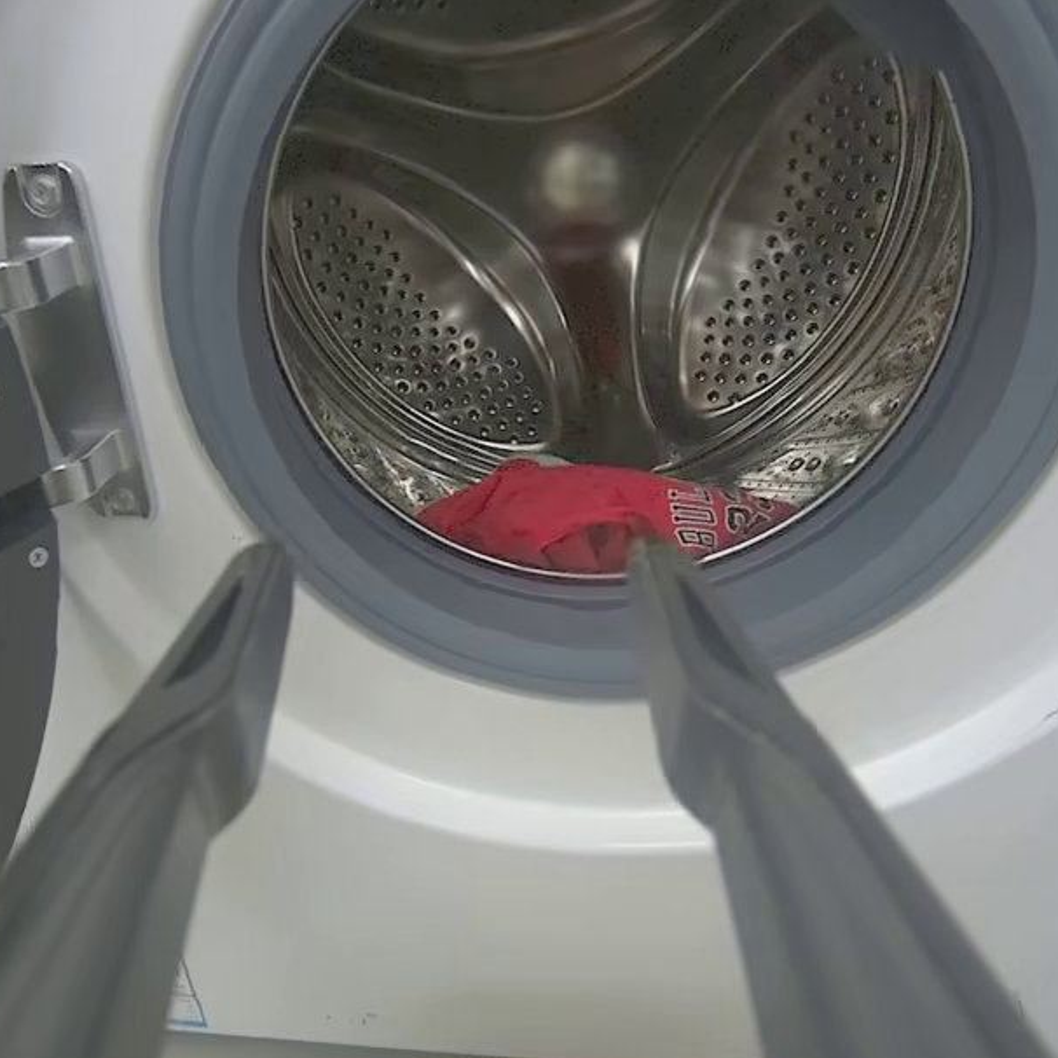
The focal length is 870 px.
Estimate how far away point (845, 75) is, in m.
0.605
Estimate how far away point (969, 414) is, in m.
0.335
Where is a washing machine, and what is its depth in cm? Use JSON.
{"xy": [997, 231], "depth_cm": 31.5}
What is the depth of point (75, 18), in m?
0.280
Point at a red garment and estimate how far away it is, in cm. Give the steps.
Position in the image: (547, 515)
Edge pixels: (600, 573), (609, 469)
Apparent span = sqrt((609 - 600)^2 + (573 - 469)^2) = 104 px
Real span ≈ 5.5 cm
Depth = focal length * real span / apparent span = 870 * 5.5 / 104 = 46.0 cm
